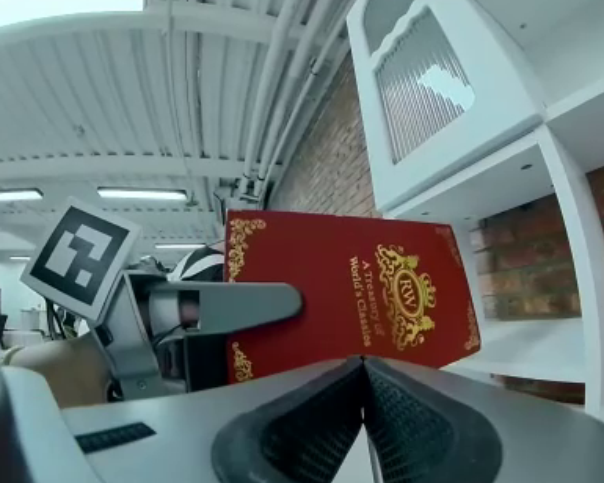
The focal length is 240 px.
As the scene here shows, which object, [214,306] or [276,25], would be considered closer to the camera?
[214,306]

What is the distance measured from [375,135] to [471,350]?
0.397 m

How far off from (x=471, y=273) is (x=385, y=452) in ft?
1.590

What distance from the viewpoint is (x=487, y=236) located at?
18.28 inches

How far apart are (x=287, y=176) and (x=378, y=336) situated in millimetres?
2528

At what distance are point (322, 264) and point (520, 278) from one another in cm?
49.4

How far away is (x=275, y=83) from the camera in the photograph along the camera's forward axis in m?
1.788

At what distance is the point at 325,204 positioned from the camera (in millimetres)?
1528

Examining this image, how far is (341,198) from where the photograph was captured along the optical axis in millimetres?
1302

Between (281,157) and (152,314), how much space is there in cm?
260.4

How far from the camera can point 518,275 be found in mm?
384

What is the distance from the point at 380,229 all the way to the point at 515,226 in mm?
421

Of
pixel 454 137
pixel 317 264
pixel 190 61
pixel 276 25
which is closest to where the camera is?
pixel 317 264

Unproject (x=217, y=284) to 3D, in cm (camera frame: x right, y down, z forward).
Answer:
(-5.6, 2.8, 15.7)

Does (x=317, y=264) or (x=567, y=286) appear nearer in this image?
(x=317, y=264)

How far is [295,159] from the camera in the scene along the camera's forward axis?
90.03 inches

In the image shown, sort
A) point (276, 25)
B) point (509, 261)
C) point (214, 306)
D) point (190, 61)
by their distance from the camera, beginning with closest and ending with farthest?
point (214, 306)
point (509, 261)
point (276, 25)
point (190, 61)

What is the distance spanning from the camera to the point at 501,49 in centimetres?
16.1

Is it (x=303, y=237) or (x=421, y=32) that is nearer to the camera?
(x=303, y=237)

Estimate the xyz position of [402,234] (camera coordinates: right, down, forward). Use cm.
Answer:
(10.8, -0.8, 24.0)

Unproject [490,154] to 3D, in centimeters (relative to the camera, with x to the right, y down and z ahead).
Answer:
(21.2, -10.4, 20.7)

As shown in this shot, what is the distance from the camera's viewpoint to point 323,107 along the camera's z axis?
1616 mm

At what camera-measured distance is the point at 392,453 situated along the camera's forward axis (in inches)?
2.84
